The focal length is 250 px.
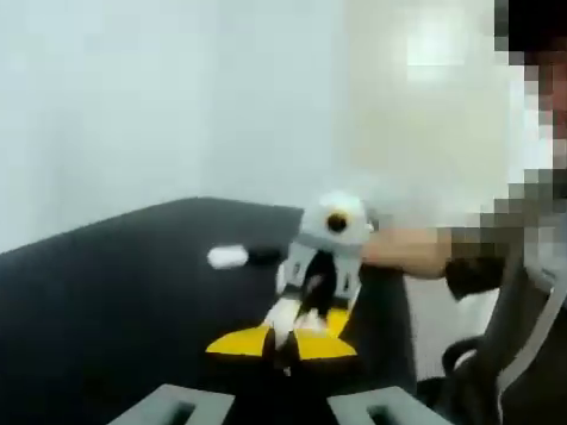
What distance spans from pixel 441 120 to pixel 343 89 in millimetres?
314

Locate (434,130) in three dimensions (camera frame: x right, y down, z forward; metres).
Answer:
(0.450, -0.245, 0.626)

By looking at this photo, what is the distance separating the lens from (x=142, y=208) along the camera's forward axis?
668 millimetres

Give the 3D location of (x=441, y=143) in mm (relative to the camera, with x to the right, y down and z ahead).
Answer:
(475, -207, 629)

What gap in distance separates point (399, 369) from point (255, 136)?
75.2cm

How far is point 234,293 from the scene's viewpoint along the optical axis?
296mm

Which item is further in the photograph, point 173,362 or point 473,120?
point 473,120

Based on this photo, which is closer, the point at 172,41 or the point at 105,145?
the point at 105,145

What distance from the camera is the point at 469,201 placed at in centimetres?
63.9

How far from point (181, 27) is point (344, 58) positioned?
53.1 centimetres

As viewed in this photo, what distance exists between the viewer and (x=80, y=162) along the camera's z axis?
0.440 metres

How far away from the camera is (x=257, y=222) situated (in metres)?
0.624

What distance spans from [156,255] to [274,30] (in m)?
0.758

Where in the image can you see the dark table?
(48, 312)

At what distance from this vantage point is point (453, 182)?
2.115 feet

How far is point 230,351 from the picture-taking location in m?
0.084

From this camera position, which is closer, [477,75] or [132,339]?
[132,339]

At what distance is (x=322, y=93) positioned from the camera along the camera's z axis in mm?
697
